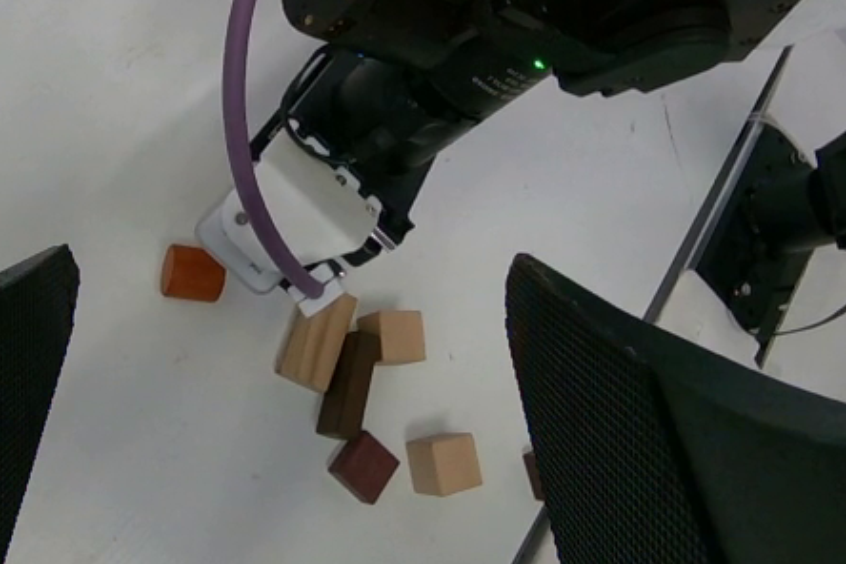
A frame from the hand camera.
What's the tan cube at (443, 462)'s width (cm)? 4.1
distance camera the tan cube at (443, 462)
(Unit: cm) 43.0
